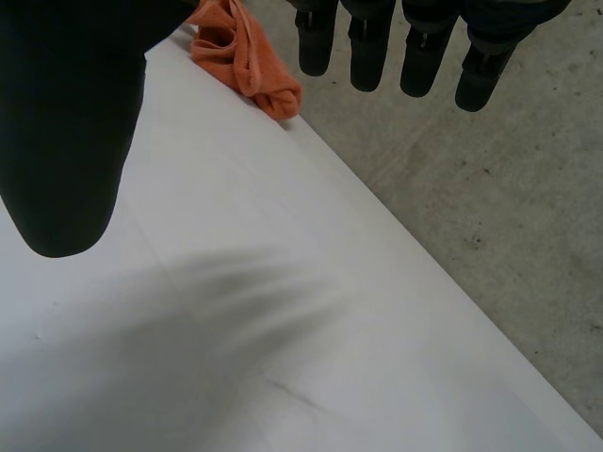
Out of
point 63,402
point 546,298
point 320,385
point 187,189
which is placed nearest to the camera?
point 63,402

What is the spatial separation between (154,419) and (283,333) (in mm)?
107

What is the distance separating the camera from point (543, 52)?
57.7 cm

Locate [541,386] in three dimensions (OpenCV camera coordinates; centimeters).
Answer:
(35.4, 23.9, 53.6)

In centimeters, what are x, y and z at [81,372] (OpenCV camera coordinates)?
(-9.1, 6.3, 15.5)

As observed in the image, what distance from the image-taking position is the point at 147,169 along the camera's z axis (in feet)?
0.963

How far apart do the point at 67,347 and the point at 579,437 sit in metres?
0.614

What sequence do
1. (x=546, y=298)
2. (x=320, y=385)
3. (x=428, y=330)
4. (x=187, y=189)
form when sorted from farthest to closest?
(x=546, y=298)
(x=428, y=330)
(x=187, y=189)
(x=320, y=385)

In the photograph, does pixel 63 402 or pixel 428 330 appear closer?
pixel 63 402

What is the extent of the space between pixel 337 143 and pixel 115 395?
2.243 ft

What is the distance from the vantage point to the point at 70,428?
138mm

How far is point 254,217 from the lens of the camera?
1.134ft

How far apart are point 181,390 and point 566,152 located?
633 millimetres

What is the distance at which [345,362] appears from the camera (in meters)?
0.274

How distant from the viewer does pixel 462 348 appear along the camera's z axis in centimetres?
44.0

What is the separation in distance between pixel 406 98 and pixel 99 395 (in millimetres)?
686

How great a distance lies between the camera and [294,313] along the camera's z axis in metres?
0.277

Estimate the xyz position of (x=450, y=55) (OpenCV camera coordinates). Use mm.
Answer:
(270, -297, 652)

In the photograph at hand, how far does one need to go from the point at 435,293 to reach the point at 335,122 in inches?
16.29

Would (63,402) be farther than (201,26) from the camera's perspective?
No

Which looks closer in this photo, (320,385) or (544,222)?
(320,385)

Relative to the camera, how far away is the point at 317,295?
0.317 m

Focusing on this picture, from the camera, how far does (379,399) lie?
26.8 cm
